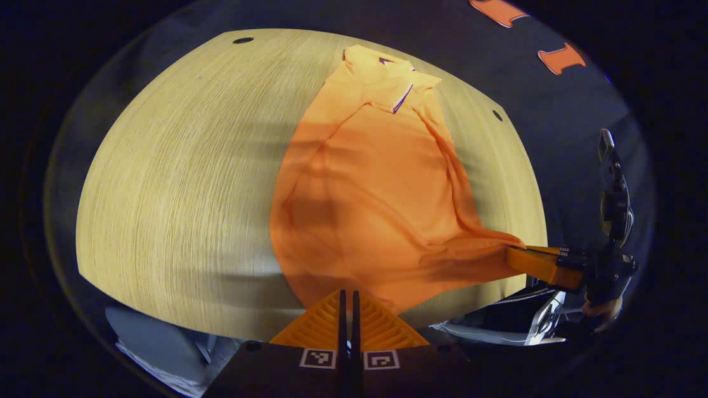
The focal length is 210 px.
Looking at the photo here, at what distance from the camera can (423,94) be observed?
381mm

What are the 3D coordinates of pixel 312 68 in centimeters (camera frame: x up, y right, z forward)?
(29.2, -7.9, 31.3)

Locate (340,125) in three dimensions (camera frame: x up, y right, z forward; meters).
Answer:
(0.119, -0.020, 0.273)

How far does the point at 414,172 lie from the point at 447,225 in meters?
0.101

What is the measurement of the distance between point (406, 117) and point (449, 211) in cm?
19.7

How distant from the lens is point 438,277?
233 millimetres

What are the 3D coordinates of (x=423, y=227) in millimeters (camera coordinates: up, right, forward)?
(-43, 92, 256)

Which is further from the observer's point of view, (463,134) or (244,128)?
(463,134)

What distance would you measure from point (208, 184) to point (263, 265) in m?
0.123

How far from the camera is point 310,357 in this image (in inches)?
2.23

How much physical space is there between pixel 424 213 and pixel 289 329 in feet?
0.758

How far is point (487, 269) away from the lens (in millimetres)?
228

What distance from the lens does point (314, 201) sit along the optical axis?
0.732ft

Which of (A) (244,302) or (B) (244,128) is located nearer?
(A) (244,302)

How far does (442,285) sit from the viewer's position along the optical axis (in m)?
0.229

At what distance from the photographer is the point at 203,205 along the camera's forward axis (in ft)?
0.597

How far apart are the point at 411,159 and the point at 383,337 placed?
0.267 metres

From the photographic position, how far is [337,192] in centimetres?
23.5

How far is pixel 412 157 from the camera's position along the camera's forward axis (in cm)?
29.4

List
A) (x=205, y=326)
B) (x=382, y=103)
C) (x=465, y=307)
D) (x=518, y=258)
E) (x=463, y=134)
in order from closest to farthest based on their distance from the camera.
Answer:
1. (x=205, y=326)
2. (x=518, y=258)
3. (x=465, y=307)
4. (x=382, y=103)
5. (x=463, y=134)

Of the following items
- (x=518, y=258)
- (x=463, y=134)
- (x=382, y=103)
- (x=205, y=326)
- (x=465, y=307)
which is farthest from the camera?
(x=463, y=134)

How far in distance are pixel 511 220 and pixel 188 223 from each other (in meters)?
0.564
